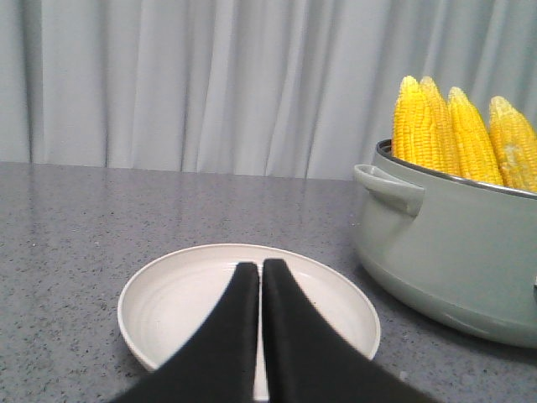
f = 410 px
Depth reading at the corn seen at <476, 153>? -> 45.8 cm
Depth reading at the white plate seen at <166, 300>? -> 34.1 cm
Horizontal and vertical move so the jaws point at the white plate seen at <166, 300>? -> 7.3 cm to the left, 14.1 cm down
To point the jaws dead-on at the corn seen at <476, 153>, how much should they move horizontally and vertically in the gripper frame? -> 24.3 cm to the right, 6.5 cm down
